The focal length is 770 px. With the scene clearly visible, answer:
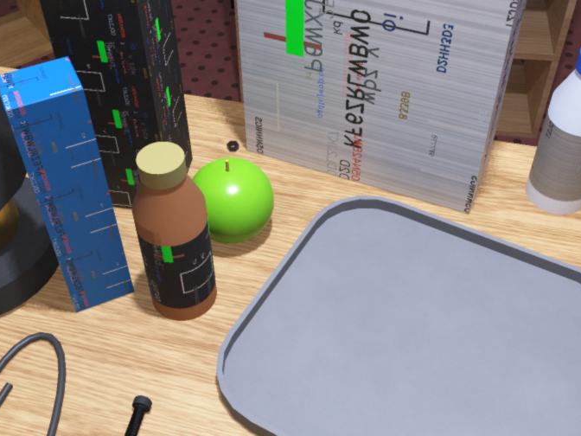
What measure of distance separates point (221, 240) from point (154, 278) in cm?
7.4

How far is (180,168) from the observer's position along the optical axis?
0.471 metres

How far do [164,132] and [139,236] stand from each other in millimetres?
109

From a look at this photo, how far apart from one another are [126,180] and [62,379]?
0.170 metres

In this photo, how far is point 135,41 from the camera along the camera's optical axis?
51.1 cm

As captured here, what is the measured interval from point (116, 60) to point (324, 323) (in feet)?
0.773

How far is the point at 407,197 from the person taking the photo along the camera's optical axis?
0.642 m

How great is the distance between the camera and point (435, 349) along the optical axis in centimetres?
53.6

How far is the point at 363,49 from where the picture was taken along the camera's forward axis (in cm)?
56.0

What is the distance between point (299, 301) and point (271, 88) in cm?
17.7

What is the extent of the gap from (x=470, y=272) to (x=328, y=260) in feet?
0.348

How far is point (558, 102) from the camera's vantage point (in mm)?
571

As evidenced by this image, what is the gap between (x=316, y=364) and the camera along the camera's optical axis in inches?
20.78

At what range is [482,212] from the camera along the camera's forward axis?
63.0 centimetres

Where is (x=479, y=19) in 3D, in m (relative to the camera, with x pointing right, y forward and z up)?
(0.123, 0.507, 0.129)

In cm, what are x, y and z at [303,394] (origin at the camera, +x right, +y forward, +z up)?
(0.8, 51.2, -11.8)

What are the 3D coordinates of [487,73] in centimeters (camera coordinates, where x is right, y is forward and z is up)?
(13.4, 53.2, 9.8)

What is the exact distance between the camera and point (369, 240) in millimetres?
606
